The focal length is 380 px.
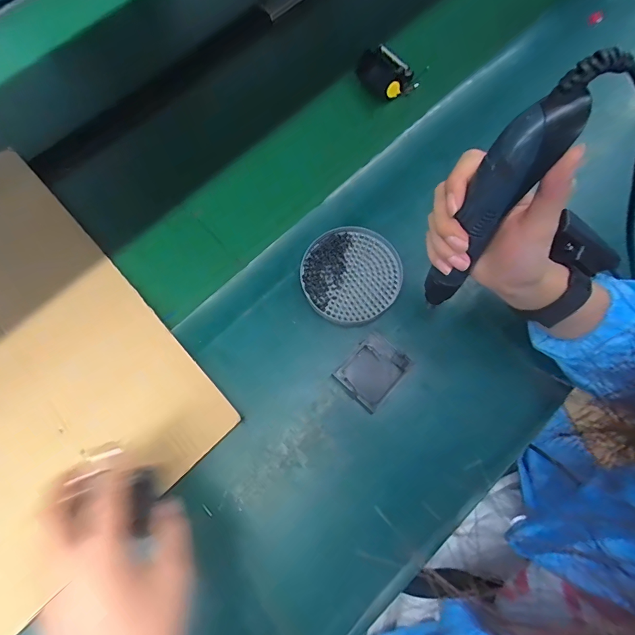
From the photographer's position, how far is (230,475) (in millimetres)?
397

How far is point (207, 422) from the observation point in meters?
0.402

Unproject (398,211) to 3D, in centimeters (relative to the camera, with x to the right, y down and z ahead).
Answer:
(10.1, -13.2, 47.2)

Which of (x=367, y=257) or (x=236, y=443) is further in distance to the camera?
(x=367, y=257)

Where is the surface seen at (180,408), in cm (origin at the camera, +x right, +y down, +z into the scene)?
(-15.0, 9.9, 41.4)

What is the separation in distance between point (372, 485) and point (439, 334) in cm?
18.1

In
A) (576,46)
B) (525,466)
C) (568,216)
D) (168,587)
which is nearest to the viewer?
(168,587)

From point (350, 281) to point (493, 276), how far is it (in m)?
0.157

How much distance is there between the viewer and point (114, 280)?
461mm

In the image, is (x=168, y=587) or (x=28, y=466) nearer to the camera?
(x=168, y=587)

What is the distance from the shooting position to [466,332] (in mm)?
431

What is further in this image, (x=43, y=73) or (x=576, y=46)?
(x=43, y=73)

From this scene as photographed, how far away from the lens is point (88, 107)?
2.736ft

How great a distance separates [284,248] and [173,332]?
0.543 ft

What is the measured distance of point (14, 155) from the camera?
1.730 ft

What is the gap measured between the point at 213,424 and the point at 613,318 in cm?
40.2

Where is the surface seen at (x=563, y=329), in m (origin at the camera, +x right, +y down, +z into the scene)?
(0.243, 0.012, 0.374)

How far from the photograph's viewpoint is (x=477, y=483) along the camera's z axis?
395mm

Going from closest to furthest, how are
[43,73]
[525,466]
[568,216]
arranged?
1. [568,216]
2. [525,466]
3. [43,73]

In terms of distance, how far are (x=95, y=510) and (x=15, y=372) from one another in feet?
0.816

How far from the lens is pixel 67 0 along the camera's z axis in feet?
2.115

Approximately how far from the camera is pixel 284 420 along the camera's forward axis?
1.354 ft

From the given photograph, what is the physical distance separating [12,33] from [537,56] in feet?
2.693
